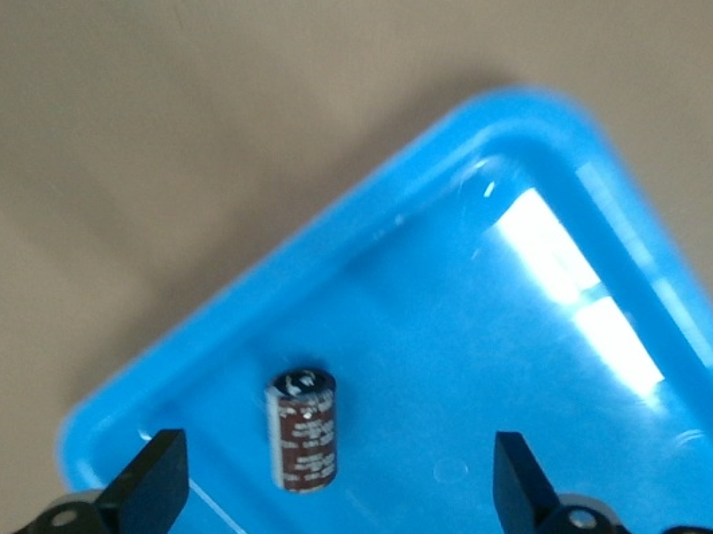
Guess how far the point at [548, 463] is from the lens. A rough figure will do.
Approximately 24 centimetres.
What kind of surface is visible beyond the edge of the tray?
A plain beige-brown surface
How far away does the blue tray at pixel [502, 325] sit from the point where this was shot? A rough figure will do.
Approximately 22 centimetres.
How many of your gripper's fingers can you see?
Two fingers
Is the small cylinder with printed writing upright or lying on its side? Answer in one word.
Upright
